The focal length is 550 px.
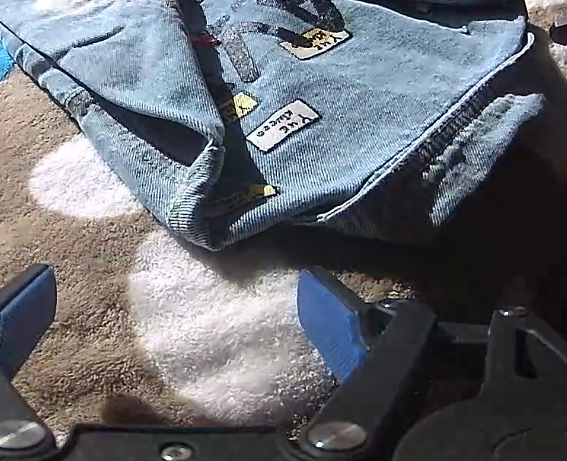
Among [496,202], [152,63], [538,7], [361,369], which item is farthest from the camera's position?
[538,7]

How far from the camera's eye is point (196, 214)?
0.175 metres

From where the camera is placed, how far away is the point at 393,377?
0.079 meters

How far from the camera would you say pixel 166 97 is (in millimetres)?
215

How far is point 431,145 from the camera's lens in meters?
0.194

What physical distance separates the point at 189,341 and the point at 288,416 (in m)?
0.037

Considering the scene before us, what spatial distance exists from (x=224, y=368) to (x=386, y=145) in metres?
0.102

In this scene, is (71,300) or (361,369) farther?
(71,300)

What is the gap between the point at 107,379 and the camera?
151mm

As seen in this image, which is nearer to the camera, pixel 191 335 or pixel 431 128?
pixel 191 335

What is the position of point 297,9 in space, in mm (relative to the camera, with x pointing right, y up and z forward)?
(10, 111, 261)

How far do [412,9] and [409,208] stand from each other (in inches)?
5.60

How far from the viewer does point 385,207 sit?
177 millimetres

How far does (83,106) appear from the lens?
229 millimetres

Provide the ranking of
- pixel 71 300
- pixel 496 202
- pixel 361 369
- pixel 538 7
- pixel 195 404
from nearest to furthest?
pixel 361 369 → pixel 195 404 → pixel 71 300 → pixel 496 202 → pixel 538 7

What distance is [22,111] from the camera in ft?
0.822

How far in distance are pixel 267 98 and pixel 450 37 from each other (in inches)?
4.04

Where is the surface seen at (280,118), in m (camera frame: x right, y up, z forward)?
(-0.001, 0.045, 0.218)

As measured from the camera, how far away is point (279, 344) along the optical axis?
159mm

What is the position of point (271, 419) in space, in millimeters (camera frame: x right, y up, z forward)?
(-2, -52, 144)

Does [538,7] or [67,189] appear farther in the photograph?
[538,7]

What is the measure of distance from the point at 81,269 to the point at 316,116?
0.109m

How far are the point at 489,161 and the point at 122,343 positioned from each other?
14.2 centimetres
